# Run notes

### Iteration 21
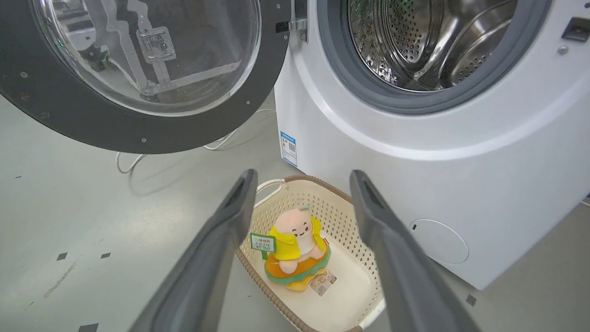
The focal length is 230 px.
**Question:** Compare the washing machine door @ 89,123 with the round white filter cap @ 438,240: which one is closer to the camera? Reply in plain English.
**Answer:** Of the washing machine door @ 89,123 and the round white filter cap @ 438,240, the camera is closer to the washing machine door.

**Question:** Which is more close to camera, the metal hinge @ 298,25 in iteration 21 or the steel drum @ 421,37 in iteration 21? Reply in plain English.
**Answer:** When the metal hinge @ 298,25 in iteration 21 and the steel drum @ 421,37 in iteration 21 are compared by distance to the camera, the closer is the metal hinge.


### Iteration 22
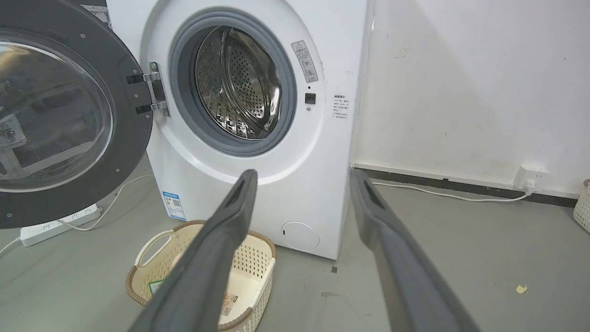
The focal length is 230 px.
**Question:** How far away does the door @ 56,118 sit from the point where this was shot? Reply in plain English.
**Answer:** The depth at the door @ 56,118 is 43.6 centimeters.


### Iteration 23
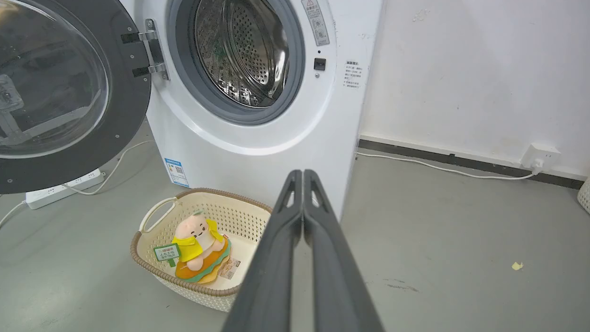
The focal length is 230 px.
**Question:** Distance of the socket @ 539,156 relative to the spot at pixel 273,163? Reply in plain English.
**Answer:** Measured point to point, the spot at pixel 273,163 and the socket @ 539,156 are 100.2 centimeters apart.

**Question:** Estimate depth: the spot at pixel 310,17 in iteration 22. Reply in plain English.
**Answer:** The estimated depth of the spot at pixel 310,17 in iteration 22 from the camera is 40.4 centimeters.

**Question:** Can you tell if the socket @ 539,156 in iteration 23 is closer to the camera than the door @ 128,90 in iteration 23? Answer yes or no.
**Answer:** No

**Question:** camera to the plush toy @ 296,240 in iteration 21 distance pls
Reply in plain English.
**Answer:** In camera coordinates, the plush toy @ 296,240 in iteration 21 has a depth of 43.6 centimeters.

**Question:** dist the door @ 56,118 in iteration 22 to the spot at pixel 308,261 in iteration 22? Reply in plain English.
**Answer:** The spot at pixel 308,261 in iteration 22 lies at a distance from the door @ 56,118 in iteration 22 of about 68.8 centimeters.

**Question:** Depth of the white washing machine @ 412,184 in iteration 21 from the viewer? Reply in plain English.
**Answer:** The picture puts the white washing machine @ 412,184 in iteration 21 at a depth of 44.3 centimeters.

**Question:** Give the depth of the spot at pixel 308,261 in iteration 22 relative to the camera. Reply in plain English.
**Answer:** The range from the camera to the spot at pixel 308,261 in iteration 22 is 70.1 centimeters.

